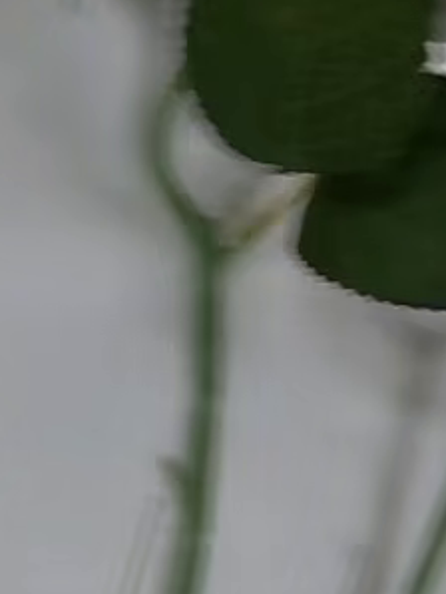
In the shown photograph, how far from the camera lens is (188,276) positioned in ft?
0.67

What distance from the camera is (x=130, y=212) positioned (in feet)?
0.64

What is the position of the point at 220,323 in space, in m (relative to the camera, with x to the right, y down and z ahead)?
(-0.001, 0.007, 0.206)

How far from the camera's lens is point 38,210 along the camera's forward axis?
0.19 m

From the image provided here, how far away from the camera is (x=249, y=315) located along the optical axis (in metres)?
0.20

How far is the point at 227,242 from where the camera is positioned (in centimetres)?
20.6

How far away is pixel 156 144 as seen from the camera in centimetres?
19.6

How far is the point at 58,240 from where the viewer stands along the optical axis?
0.623 feet

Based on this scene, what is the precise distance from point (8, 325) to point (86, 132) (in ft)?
0.16

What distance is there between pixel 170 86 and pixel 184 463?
0.09 m

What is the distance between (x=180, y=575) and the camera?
208 mm

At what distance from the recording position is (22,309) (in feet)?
0.62

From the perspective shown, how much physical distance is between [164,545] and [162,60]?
0.405 ft

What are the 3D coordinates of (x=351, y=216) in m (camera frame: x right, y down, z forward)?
(0.024, -0.015, 0.160)

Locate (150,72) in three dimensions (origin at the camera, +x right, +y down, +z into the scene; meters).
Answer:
(-0.018, -0.053, 0.198)
